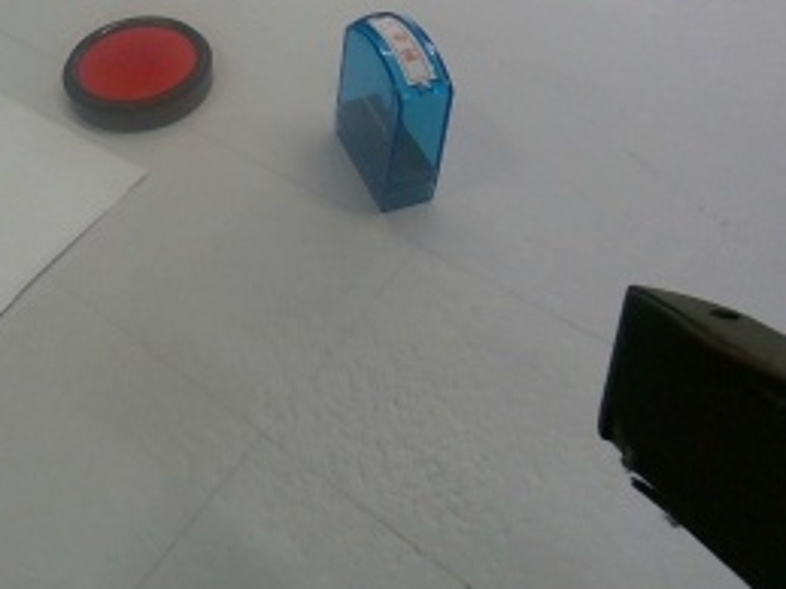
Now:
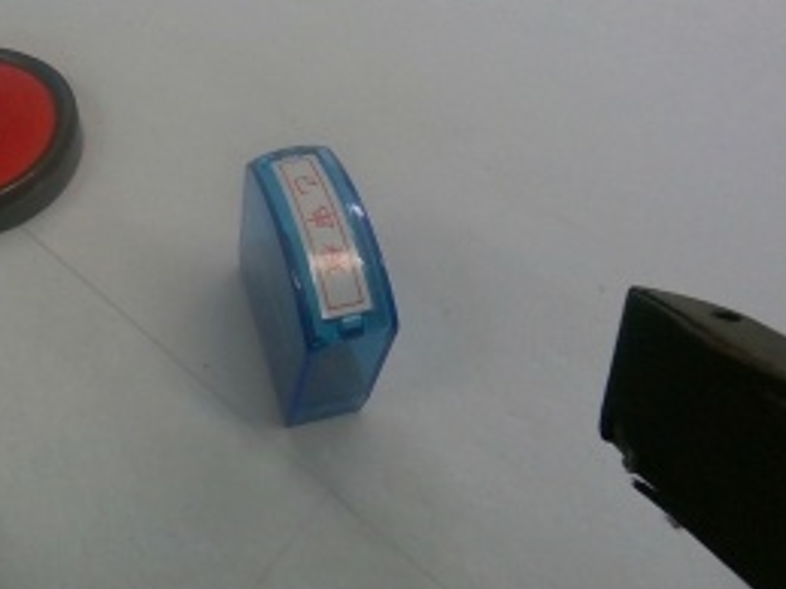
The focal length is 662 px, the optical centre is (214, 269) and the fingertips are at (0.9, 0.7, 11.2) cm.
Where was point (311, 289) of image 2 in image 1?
[398, 70]
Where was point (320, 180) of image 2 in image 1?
[397, 25]
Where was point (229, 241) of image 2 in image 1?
[326, 114]
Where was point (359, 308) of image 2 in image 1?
[429, 78]
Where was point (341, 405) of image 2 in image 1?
[418, 193]
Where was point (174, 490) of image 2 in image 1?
[309, 252]
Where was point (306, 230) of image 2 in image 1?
[391, 42]
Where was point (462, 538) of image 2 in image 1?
[513, 263]
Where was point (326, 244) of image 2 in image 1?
[404, 48]
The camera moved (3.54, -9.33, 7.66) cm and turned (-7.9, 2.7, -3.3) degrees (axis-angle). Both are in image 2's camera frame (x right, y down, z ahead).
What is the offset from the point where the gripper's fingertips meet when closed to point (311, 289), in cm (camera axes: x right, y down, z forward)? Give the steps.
In image 1: (398, 70)
Lens distortion: small
With the camera's turn undone = (398, 70) rotated by (7.9, -2.7, 3.3) degrees = (388, -20)
Disparity in y = -20 - 289 = -309 px
Pixels from centre = -20 - 269 = -289 px
Depth = (focal length * move down - pixels from centre * move ahead) / disparity = (662 * (-9.33) - (-289) * 7.66) / (-309) = (-6176.46 - (-2213.74)) / (-309) = -3962.72 / (-309) = 12.8 cm
Right of the camera = (x - centre x) * depth / focal length = (311 - 214) * 12.8 / 662 = 1.9 cm
Down from the camera = (y - centre y) * depth / focal length = (289 - 269) * 12.8 / 662 = 0.4 cm
Offset = (right, down, depth) - fingertips = (1.9, 0.4, 12.8) - (0.9, 0.7, 11.2) = (1.0, -0.3, 1.6) cm
Between the fingers? no
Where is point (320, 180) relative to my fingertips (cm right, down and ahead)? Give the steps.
In image 1: (397, 25)
Lens distortion: small
With the camera's turn undone = (397, 25) rotated by (7.9, -2.7, 3.3) degrees = (391, -70)
Disparity in y = -70 - 180 = -250 px
Pixels from centre = -70 - 269 = -339 px
Depth = (focal length * move down - pixels from centre * move ahead) / disparity = (662 * (-9.33) - (-339) * 7.66) / (-250) = (-6176.46 - (-2596.74)) / (-250) = -3579.72 / (-250) = 14.3 cm
Right of the camera = (x - centre x) * depth / focal length = (320 - 214) * 14.3 / 662 = 2.3 cm
Down from the camera = (y - centre y) * depth / focal length = (180 - 269) * 14.3 / 662 = -1.9 cm
Offset = (right, down, depth) - fingertips = (2.3, -1.9, 14.3) - (0.9, 0.7, 11.2) = (1.4, -2.6, 3.1) cm
Between the fingers? no
